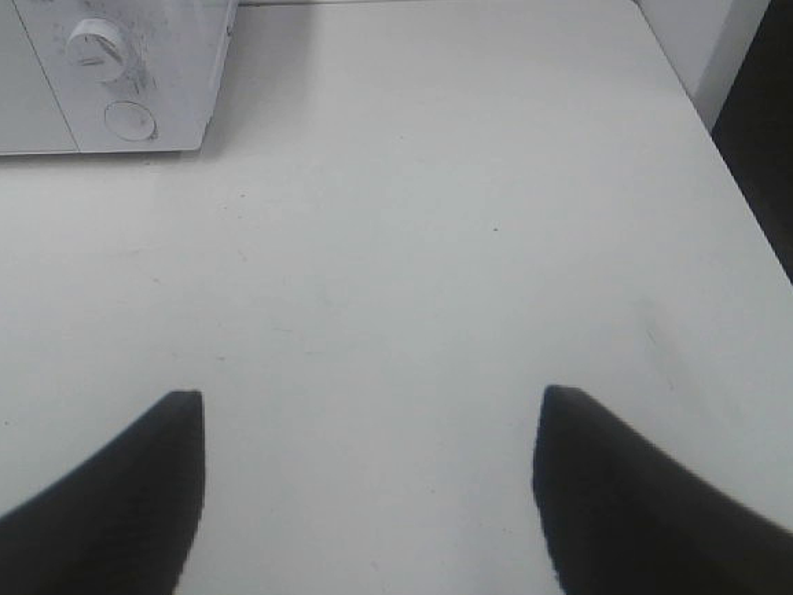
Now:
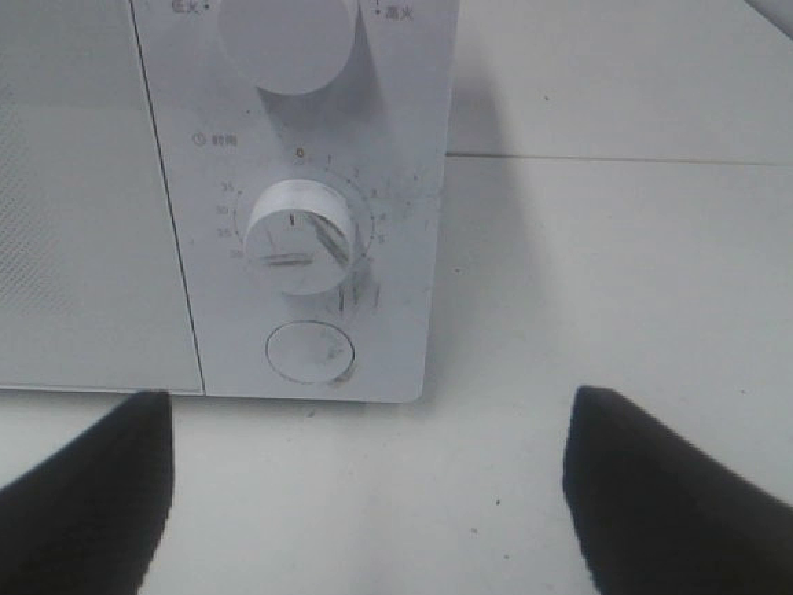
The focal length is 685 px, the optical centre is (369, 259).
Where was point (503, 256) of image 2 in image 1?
[287, 70]
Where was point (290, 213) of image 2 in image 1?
[85, 36]
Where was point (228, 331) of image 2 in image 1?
[81, 111]
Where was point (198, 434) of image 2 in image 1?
[80, 176]
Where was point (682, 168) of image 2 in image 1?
[435, 2]
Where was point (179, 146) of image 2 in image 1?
[25, 4]
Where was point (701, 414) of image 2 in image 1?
[373, 151]
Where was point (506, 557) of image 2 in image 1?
[239, 219]
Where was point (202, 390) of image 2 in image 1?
[77, 149]
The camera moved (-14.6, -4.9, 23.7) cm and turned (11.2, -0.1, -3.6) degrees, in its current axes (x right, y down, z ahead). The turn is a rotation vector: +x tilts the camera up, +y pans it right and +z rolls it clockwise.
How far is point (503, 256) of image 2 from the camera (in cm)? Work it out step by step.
In image 1: (287, 70)
Lens distortion: small
With the camera's turn undone = (287, 70) rotated by (-11.2, 0.1, 3.6) degrees = (298, 204)
Shift in x = 298 − 503 = -205 px
Pixels from centre = 298 − 369 = -71 px
Depth = (focal length × move right − pixels from centre × move ahead) ÷ shift = (685 × (-14.6) − (-71) × 23.7) ÷ (-205) = (-10001 − (-1682.7)) ÷ (-205) = -8318.3 ÷ (-205) = 40.6 cm
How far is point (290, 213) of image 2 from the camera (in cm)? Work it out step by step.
In image 1: (85, 36)
Lens distortion: small
With the camera's turn undone = (85, 36) rotated by (-11.2, 0.1, 3.6) degrees = (109, 161)
Shift in x = 109 − 290 = -181 px
Pixels from centre = 109 − 369 = -260 px
Depth = (focal length × move right − pixels from centre × move ahead) ÷ shift = (685 × (-14.6) − (-260) × 23.7) ÷ (-181) = (-10001 − (-6162)) ÷ (-181) = -3839 ÷ (-181) = 21.2 cm
